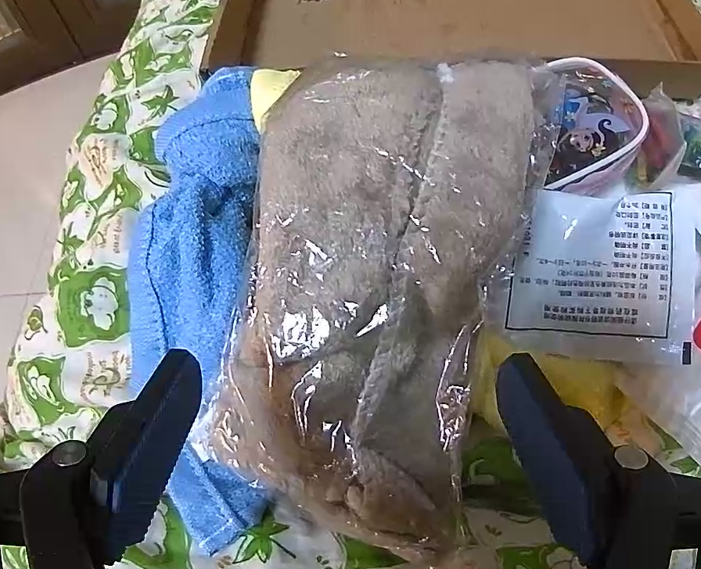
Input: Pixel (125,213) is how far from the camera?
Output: approx. 221 mm
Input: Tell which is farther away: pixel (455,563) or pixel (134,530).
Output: pixel (455,563)
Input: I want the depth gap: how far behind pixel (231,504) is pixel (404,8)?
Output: approx. 119 mm
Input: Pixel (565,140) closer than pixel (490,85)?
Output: no
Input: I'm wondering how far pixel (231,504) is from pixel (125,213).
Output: approx. 150 mm
